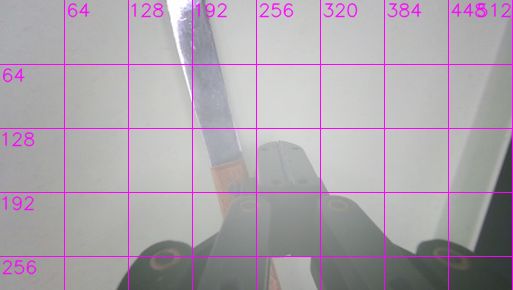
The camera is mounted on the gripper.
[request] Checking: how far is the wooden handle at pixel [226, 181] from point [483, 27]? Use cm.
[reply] 16.1 centimeters
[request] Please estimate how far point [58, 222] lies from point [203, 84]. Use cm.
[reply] 7.9 centimeters
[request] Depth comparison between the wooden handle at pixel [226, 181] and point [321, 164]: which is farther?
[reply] point [321, 164]
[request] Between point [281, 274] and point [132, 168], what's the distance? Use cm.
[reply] 7.3 centimeters
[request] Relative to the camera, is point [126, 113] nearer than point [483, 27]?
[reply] yes
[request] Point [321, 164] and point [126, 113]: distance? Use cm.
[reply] 8.7 centimeters
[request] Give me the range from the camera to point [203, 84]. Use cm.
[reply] 11.1 centimeters
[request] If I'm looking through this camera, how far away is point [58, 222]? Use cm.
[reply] 10.1 centimeters
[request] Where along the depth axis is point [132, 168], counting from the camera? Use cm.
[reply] 10.7 centimeters
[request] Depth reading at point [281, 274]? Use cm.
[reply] 10.2 centimeters
